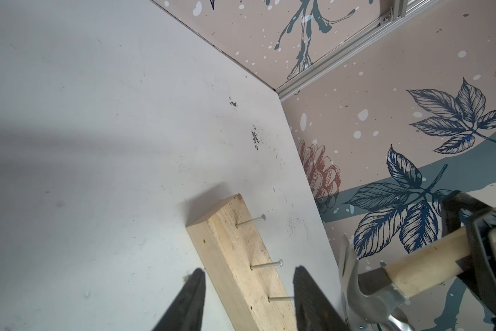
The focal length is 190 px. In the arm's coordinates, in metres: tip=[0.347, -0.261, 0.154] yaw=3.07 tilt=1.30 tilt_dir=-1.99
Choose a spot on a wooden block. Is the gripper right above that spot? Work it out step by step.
Wooden block: pixel (234, 265)
Going straight down, the gripper lands at: (121, 297)
Gap right in the image ≈ 0.096 m
Gap up in the image ≈ 0.034 m
Image right, in the arm's axes = (cos(yaw), sin(yaw)) = (cos(3.07), sin(3.07)) = (-0.997, 0.072)
Image up, in the arm's axes = (-sin(yaw), cos(yaw)) = (-0.072, -0.997)
Move = gap right × image right + gap up × image up = 0.096 × (-0.997, 0.072) + 0.034 × (-0.072, -0.997) = (-0.098, -0.027) m
Goal = tip + move = (0.347, -0.261) + (-0.098, -0.027) = (0.249, -0.288) m
Distance to move = √((-0.098)² + (-0.027)²) = 0.102 m
Lined up (within 0.02 m)? 0.102 ≥ 0.02, so no
